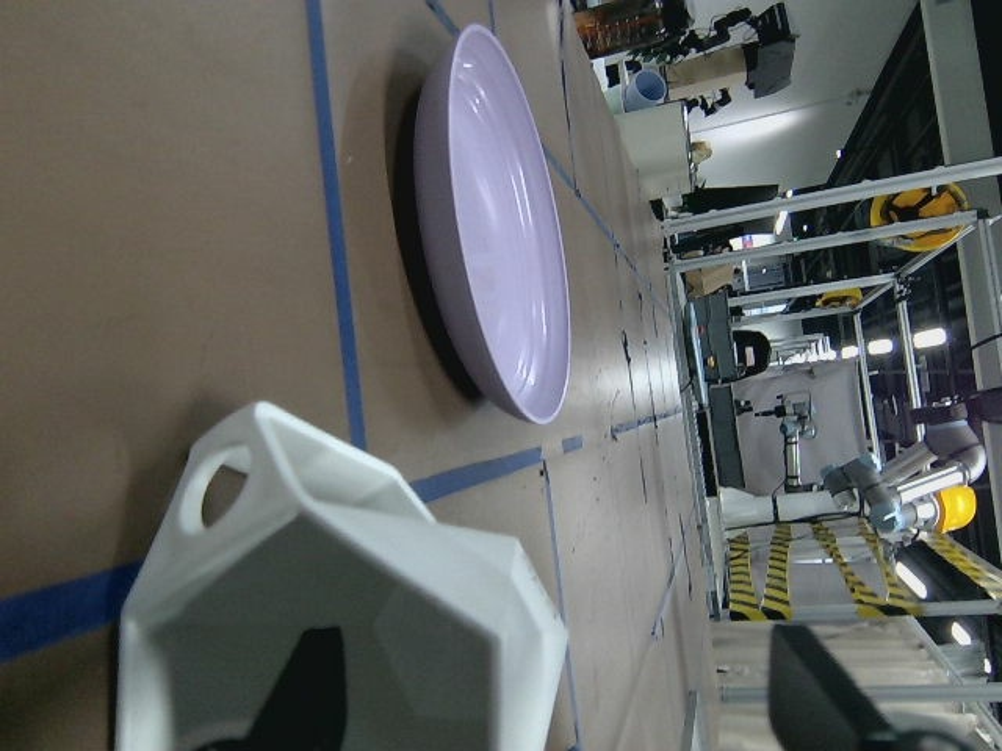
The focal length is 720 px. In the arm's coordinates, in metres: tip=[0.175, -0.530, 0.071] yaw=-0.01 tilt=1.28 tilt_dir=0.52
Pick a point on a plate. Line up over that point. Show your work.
Plate: pixel (489, 222)
Where the gripper would land: (532, 638)
Error right in the picture ≈ 0.148 m (measured in the arm's xy plane; from this camera angle, the point appears left of the landing spot)
Error up in the picture ≈ 0.224 m
Picture right, in the arm's axes = (cos(yaw), sin(yaw)) = (cos(-0.01), sin(-0.01)) = (1.000, -0.010)
Picture up, in the arm's axes = (-sin(yaw), cos(yaw)) = (0.010, 1.000)
Move = error right × picture right + error up × picture up = 0.148 × (1.000, -0.010) + 0.224 × (0.010, 1.000) = (0.150, 0.223) m
Target = tip + move = (0.175, -0.530) + (0.150, 0.223) = (0.325, -0.307) m
Length of the move = √(0.150² + 0.223²) = 0.269 m
Lined up before moving (within 0.02 m)? 0.269 ≥ 0.02, so no
